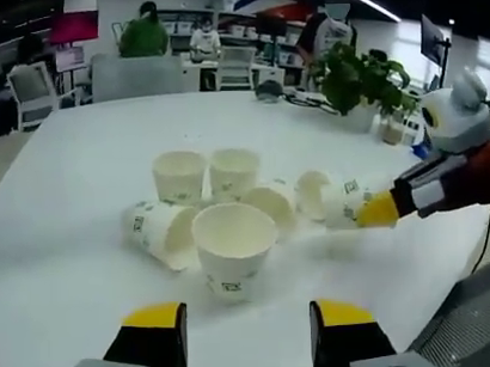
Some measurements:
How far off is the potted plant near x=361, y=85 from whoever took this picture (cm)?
Estimated at 72.9cm.
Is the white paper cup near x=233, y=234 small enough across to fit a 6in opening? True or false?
True.
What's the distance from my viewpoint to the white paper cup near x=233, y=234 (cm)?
It's 24.7cm away.
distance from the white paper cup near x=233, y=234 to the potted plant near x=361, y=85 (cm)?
They're about 73.0cm apart.
